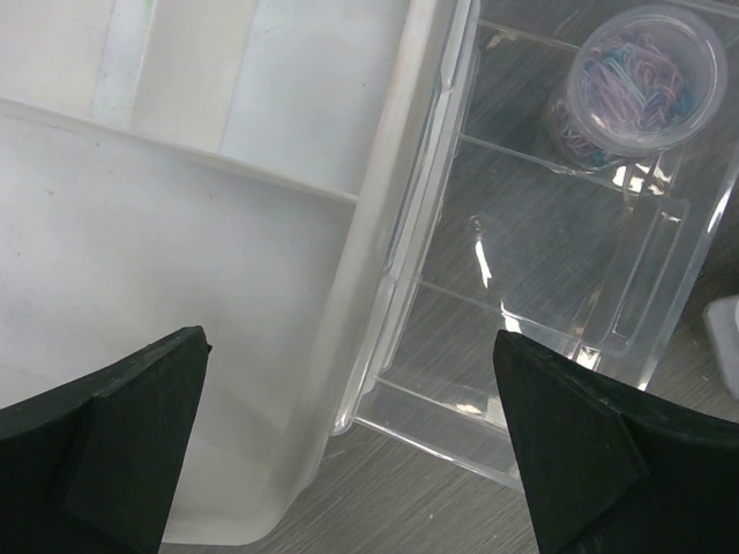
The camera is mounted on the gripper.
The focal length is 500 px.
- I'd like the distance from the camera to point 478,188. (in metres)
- Its depth is about 0.34 metres.
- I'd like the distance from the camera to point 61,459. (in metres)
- Its depth is about 0.08 metres.
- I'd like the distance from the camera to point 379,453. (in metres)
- Its depth is about 0.36 metres.
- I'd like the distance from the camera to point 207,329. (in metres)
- Its depth is about 0.16 metres.
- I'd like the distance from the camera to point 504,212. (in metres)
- Its depth is about 0.34 metres.
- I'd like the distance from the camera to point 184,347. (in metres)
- Its depth is about 0.13 metres.
